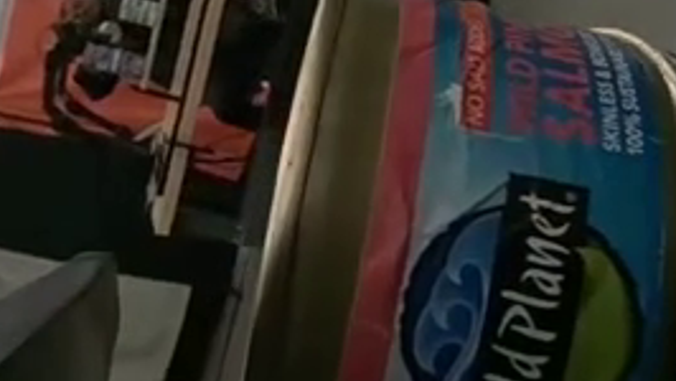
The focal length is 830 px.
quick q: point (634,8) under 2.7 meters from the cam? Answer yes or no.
Yes.
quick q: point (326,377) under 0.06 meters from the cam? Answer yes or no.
No.
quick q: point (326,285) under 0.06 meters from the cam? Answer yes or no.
No.
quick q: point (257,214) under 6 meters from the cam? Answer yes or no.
Yes.
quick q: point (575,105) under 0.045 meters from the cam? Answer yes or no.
No.
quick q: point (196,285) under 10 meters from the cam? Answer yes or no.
Yes.
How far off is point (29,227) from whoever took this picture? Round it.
Roughly 4.6 meters.
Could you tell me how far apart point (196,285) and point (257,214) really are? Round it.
Roughly 2.5 meters.
